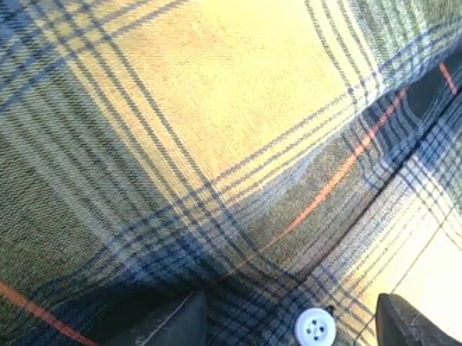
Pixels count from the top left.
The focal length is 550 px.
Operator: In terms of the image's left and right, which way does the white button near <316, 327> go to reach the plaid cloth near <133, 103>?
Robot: left
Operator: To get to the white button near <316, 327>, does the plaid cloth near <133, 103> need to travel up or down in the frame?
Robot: down
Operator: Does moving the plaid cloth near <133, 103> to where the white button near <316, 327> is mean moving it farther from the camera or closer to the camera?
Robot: farther
